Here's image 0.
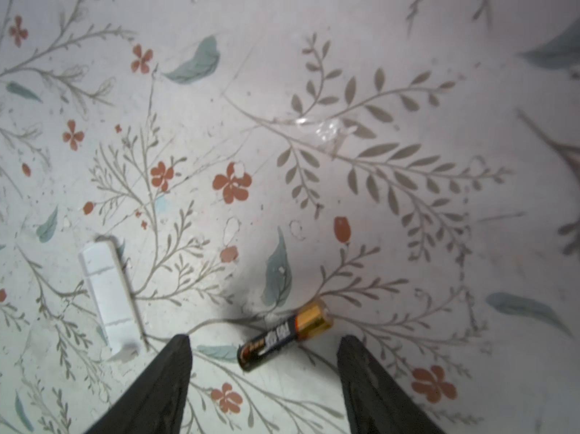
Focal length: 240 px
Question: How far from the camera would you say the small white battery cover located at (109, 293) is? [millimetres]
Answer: 119

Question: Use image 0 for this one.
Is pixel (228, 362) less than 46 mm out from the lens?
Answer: no

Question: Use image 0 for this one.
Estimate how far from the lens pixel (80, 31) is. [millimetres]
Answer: 106

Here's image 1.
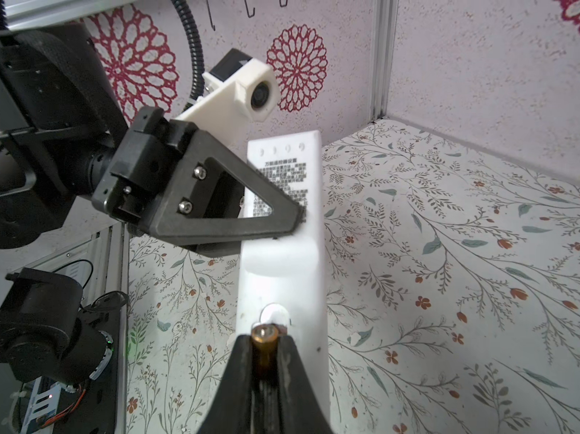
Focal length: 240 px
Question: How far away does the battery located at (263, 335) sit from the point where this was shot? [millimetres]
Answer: 89

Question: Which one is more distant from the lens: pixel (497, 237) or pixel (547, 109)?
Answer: pixel (547, 109)

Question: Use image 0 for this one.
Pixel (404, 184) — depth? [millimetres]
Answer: 90

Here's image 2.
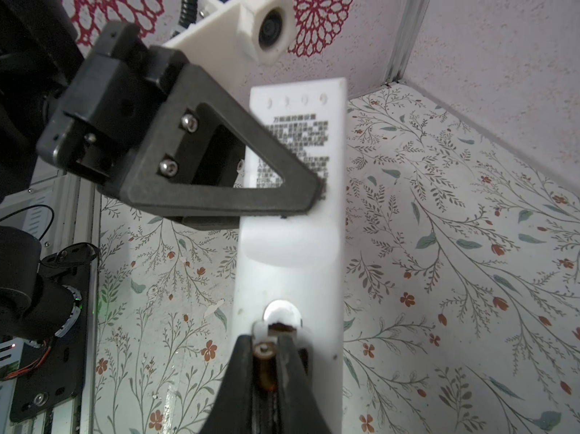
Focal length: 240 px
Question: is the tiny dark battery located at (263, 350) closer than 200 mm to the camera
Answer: yes

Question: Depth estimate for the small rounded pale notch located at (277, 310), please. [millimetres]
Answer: 101

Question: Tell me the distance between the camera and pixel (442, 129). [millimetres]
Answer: 506

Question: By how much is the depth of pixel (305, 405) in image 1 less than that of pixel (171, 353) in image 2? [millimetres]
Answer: 217

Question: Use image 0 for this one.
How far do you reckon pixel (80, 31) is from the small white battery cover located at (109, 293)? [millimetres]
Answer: 124

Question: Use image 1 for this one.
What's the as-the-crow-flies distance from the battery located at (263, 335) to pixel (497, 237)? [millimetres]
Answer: 416

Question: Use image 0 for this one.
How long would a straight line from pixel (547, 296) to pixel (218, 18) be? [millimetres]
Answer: 148

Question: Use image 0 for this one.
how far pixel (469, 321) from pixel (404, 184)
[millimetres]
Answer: 50

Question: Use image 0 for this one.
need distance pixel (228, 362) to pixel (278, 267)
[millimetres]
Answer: 51

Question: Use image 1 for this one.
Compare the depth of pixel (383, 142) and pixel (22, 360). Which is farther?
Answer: pixel (383, 142)

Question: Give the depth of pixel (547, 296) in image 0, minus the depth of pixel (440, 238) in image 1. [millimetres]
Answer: -303

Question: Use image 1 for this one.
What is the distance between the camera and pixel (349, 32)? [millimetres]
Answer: 593

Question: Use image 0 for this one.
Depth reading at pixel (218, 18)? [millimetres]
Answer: 94

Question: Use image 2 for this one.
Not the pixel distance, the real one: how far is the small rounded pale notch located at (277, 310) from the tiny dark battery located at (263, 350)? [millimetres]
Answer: 17

